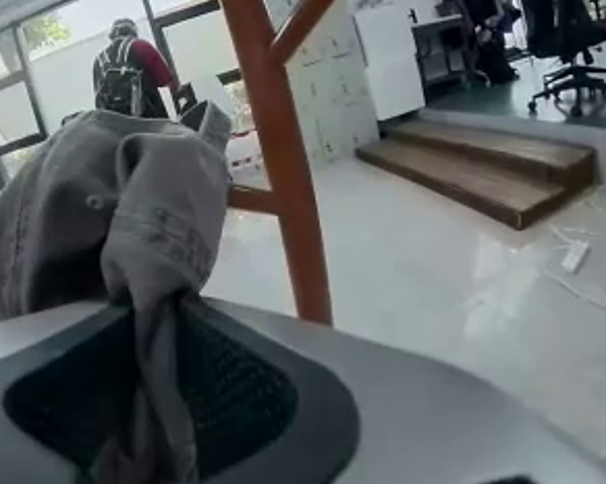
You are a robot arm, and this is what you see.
Find the depth of the surface at (235, 34).
a) 0.19 metres b) 0.13 metres
-> a)
What's the additional depth of the surface at (428, 23) compared with the surface at (138, 40)?
a) 1.37 metres b) 0.33 metres c) 0.67 metres
-> a)
Distance of the surface at (235, 273) from camera < 4 metres?
a) Yes b) No
-> a)
Estimate depth: the surface at (88, 44).
a) 2.37 metres b) 4.68 metres c) 9.23 metres d) 18.23 metres
-> a)
